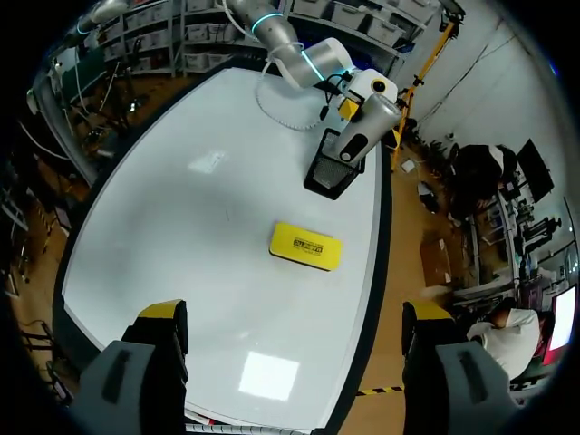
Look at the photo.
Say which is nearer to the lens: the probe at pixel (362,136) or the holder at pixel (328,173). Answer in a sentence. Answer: The probe sits closer.
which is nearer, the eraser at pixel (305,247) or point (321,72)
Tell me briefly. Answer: The eraser at pixel (305,247).
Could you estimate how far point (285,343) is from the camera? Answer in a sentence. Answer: Point (285,343) sits about 244 millimetres away.
